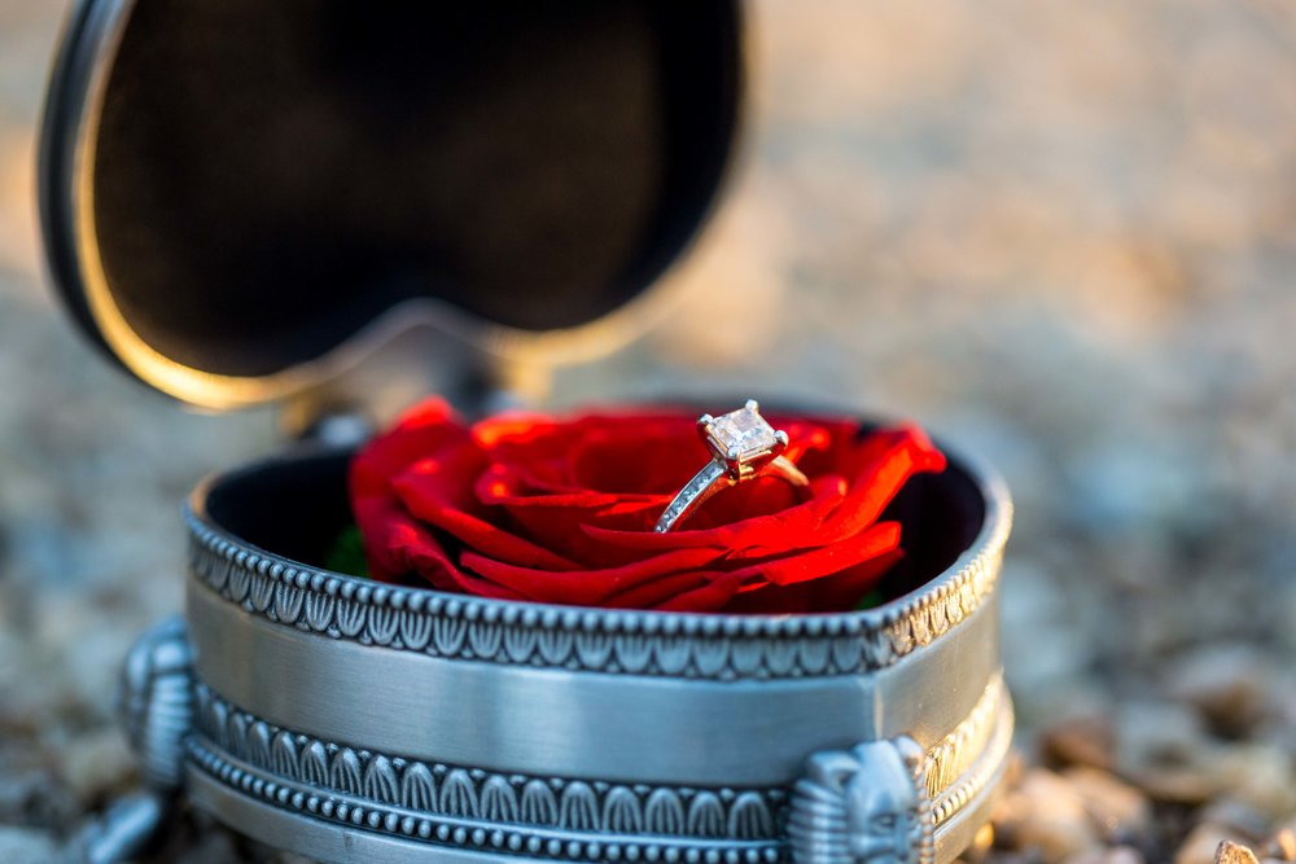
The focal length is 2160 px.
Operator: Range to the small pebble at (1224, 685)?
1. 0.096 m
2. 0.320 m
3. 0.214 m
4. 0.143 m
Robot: 2
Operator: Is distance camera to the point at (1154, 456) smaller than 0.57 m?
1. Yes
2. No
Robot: 1
